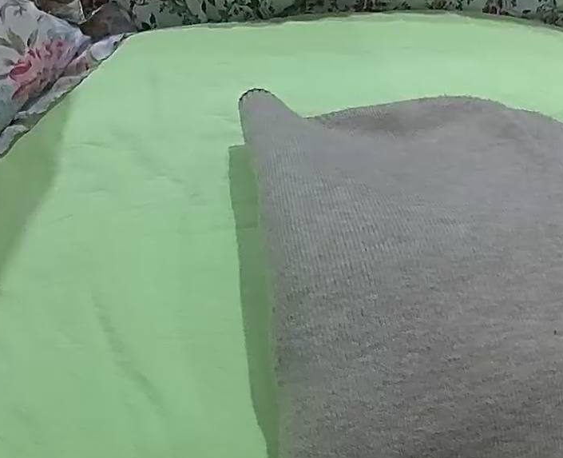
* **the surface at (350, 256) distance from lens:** 8.0 in.
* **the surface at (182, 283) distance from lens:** 11.2 in.
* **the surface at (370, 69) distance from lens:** 16.9 in.
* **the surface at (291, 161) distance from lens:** 10.4 in.
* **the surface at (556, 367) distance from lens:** 6.4 in.
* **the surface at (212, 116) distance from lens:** 16.1 in.
